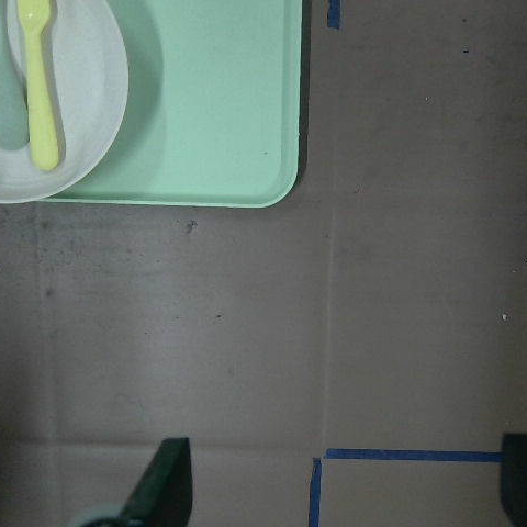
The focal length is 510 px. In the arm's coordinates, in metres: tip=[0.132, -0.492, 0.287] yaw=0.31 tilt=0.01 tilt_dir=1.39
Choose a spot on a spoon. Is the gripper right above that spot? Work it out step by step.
Spoon: pixel (3, 110)
Spot straight below the gripper: (319, 294)
Offset right in the picture ≈ -0.256 m
Offset up in the picture ≈ 0.161 m
Picture right, in the arm's axes = (cos(yaw), sin(yaw)) = (cos(0.31), sin(0.31)) = (0.952, 0.305)
Picture up, in the arm's axes = (-sin(yaw), cos(yaw)) = (-0.305, 0.952)
Move = offset right × picture right + offset up × picture up = -0.256 × (0.952, 0.305) + 0.161 × (-0.305, 0.952) = (-0.293, 0.075) m
New position = tip + move = (0.132, -0.492) + (-0.293, 0.075) = (-0.161, -0.417) m
Length of the move = √((-0.293)² + 0.075²) = 0.302 m
Lined up (within 0.02 m)? 0.302 ≥ 0.02, so no
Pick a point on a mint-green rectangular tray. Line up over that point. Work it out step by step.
Mint-green rectangular tray: pixel (209, 134)
Spot straight below the gripper: (319, 294)
Offset right in the picture ≈ -0.089 m
Offset up in the picture ≈ 0.138 m
Picture right, in the arm's axes = (cos(yaw), sin(yaw)) = (cos(0.31), sin(0.31)) = (0.952, 0.305)
Picture up, in the arm's axes = (-sin(yaw), cos(yaw)) = (-0.305, 0.952)
Move = offset right × picture right + offset up × picture up = -0.089 × (0.952, 0.305) + 0.138 × (-0.305, 0.952) = (-0.127, 0.104) m
New position = tip + move = (0.132, -0.492) + (-0.127, 0.104) = (0.005, -0.388) m
Length of the move = √((-0.127)² + 0.104²) = 0.164 m
Lined up before moving (within 0.02 m)? 0.164 ≥ 0.02, so no
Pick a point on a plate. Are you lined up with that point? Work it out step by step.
Plate: pixel (87, 57)
Spot straight below the gripper: (319, 294)
Offset right in the picture ≈ -0.184 m
Offset up in the picture ≈ 0.201 m
Picture right, in the arm's axes = (cos(yaw), sin(yaw)) = (cos(0.31), sin(0.31)) = (0.952, 0.305)
Picture up, in the arm's axes = (-sin(yaw), cos(yaw)) = (-0.305, 0.952)
Move = offset right × picture right + offset up × picture up = -0.184 × (0.952, 0.305) + 0.201 × (-0.305, 0.952) = (-0.236, 0.135) m
New position = tip + move = (0.132, -0.492) + (-0.236, 0.135) = (-0.104, -0.357) m
Length of the move = √((-0.236)² + 0.135²) = 0.272 m
Lined up (within 0.02 m)? 0.272 ≥ 0.02, so no
